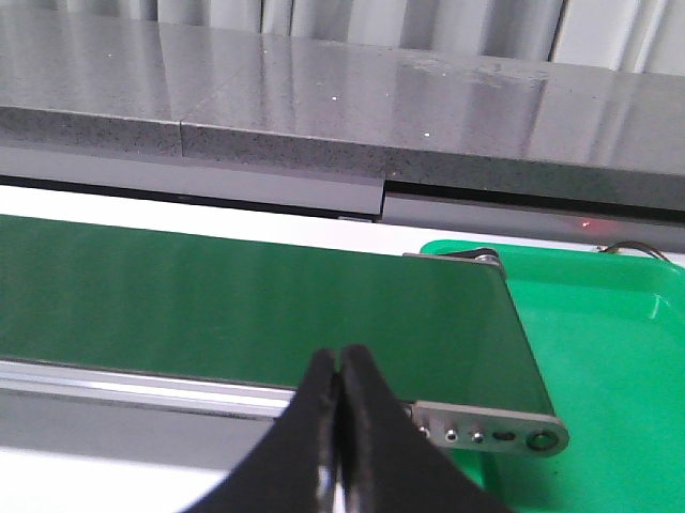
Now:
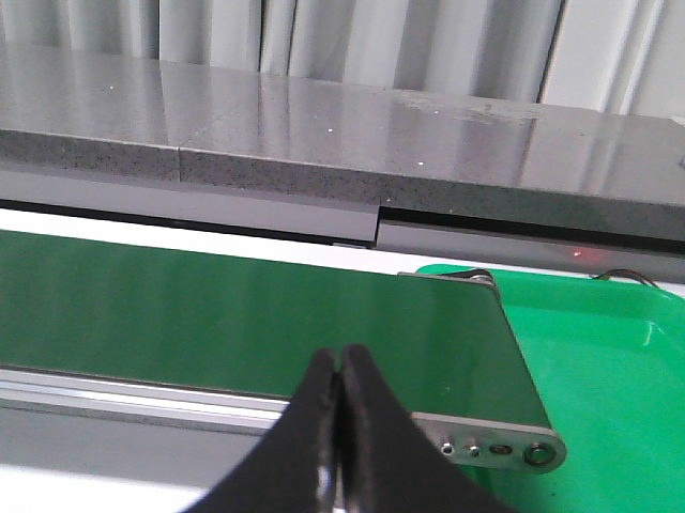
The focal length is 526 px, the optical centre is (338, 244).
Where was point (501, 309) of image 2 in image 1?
[506, 289]
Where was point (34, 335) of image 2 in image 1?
[42, 326]
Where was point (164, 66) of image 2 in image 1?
[163, 29]
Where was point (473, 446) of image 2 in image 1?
[477, 433]
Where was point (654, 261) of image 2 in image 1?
[663, 232]
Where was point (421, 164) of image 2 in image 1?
[427, 135]
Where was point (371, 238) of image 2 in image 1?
[377, 212]
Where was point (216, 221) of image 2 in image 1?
[220, 196]
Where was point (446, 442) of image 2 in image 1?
[450, 430]
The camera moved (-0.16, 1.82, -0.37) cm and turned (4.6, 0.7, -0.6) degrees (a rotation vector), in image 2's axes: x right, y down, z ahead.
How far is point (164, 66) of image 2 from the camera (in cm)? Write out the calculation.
Match in image 1: (163, 29)
Lens distortion: small
Without the rotation = (163, 29) rotated by (-4.6, -0.7, 0.6) degrees = (163, 74)
Disparity in y = 74 - 66 = 8 px, too small to triangulate
Depth: about 99.5 cm
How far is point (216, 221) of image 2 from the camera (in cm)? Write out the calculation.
Match in image 1: (220, 196)
Lens distortion: small
Without the rotation = (220, 196) rotated by (-4.6, -0.7, 0.6) degrees = (214, 237)
Disparity in y = 237 - 221 = 16 px
Pixels from centre = 237 - 244 = -7 px
Depth = (focal length * move down - pixels from centre * move ahead) / disparity = (526 * 1.82 - (-7) * (-0.37)) / 16 = (957.32 - 2.59) / 16 = 954.73 / 16 = 59.7 cm
